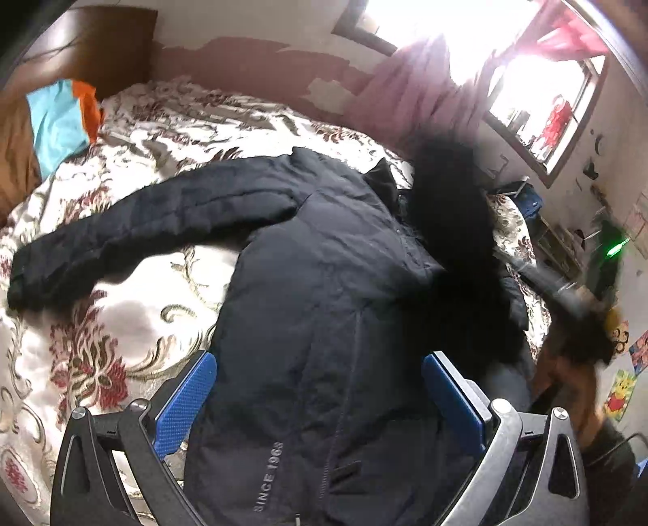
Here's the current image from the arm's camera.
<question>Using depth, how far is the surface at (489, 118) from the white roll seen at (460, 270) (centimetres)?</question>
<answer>Not in the image.</answer>
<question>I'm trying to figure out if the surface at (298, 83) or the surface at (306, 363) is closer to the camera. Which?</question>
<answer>The surface at (306, 363).</answer>
